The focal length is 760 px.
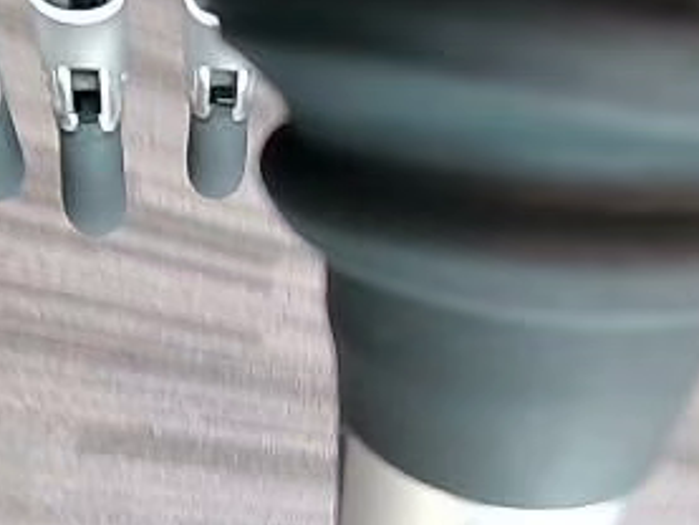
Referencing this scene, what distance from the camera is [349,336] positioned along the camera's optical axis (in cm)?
7.7

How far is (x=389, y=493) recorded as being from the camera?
0.082 m

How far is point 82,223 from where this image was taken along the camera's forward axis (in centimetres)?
17.8

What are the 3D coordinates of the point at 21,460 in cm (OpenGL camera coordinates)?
(-25.0, -15.0, -53.9)

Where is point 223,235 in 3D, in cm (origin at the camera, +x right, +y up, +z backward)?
(-10.8, 2.3, -64.3)

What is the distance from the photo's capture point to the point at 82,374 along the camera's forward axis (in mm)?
570

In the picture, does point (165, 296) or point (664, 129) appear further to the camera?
point (165, 296)

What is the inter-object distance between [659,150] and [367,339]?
1.15 inches

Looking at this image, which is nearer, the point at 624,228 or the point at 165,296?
the point at 624,228

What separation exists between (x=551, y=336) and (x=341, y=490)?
3.4cm

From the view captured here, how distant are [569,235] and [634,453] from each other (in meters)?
0.027

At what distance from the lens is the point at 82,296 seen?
0.575 metres

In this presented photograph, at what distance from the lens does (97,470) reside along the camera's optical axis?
22.40 inches

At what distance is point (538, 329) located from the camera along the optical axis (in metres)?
0.069

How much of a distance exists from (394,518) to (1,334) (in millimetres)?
530

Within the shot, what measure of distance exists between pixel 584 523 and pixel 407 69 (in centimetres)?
4.9

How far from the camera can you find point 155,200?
612mm

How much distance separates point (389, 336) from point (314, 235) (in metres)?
0.012

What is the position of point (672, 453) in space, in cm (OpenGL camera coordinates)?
(35.7, -21.8, -91.2)

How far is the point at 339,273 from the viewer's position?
7.6cm
